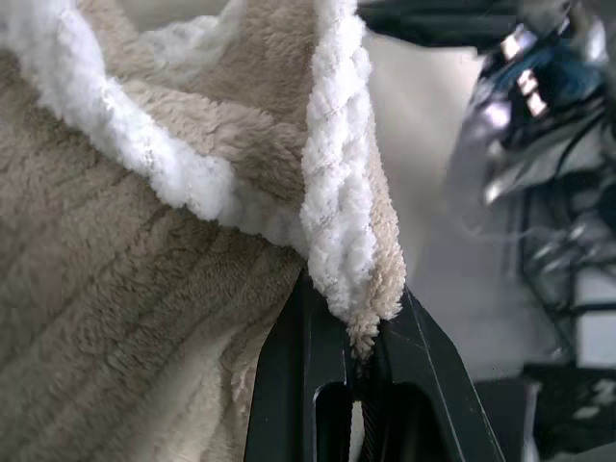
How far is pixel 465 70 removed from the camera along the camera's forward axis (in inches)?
16.08

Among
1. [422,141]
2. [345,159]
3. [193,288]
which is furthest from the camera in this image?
[422,141]

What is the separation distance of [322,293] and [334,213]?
0.014 meters

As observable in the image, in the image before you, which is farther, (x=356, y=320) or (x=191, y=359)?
(x=191, y=359)

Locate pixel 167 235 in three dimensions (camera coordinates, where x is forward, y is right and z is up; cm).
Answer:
(8.0, -3.1, 0.0)

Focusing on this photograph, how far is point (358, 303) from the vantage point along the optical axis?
6.4 centimetres

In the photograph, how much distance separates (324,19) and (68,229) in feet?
0.209

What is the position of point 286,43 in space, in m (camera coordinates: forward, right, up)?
(0.089, -0.006, 0.045)

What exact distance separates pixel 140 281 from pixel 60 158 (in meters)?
0.029

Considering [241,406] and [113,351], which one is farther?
[241,406]

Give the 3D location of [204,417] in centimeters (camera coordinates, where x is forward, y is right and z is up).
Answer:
(9.7, -2.8, -4.8)

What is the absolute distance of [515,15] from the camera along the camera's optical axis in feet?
0.540

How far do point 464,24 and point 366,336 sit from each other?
152mm

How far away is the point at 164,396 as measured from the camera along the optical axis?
0.289ft

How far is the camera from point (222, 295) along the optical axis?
3.52 inches

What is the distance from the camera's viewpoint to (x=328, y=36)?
6.7 cm

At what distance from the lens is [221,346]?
0.313 ft

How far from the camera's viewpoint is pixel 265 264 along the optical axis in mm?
93

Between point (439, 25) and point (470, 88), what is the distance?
286mm

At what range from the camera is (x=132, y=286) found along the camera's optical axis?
7.7 cm

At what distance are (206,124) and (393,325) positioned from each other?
5.2 centimetres

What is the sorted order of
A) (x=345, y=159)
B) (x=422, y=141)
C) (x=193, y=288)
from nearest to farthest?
1. (x=345, y=159)
2. (x=193, y=288)
3. (x=422, y=141)

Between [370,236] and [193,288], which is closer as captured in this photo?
[370,236]
